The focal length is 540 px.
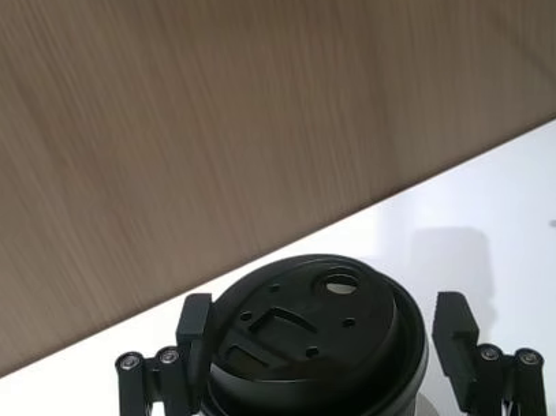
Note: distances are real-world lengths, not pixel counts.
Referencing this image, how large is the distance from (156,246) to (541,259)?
258mm

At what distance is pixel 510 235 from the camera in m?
0.354

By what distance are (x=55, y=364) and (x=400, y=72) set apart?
1.085 ft

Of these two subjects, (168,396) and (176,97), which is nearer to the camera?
(168,396)

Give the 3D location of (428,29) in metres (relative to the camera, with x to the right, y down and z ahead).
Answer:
(0.116, -0.138, 0.407)

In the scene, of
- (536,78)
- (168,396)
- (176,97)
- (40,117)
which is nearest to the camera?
(168,396)

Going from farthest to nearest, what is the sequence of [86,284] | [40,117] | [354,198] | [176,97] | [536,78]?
[536,78], [354,198], [86,284], [176,97], [40,117]

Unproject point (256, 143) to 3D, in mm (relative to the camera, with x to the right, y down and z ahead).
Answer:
(-15, -46, 388)

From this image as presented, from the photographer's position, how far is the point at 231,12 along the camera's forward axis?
13.54 inches

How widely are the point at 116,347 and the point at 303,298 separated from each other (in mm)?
251

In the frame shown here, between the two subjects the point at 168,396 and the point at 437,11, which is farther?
the point at 437,11

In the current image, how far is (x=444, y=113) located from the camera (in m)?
0.446

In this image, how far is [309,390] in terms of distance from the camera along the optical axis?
5.89 inches

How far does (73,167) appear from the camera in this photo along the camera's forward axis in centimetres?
34.4

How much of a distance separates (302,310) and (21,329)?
0.919 ft

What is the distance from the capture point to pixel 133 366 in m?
0.151

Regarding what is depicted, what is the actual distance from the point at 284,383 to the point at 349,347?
0.021 metres

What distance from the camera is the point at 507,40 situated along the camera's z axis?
0.441 m

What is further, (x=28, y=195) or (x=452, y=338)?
(x=28, y=195)

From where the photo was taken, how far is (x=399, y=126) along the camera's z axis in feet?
1.418

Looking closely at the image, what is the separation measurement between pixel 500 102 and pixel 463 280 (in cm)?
21.2

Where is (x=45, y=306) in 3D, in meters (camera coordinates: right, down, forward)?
(-0.158, 0.067, 0.375)

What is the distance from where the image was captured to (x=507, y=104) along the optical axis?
0.469m
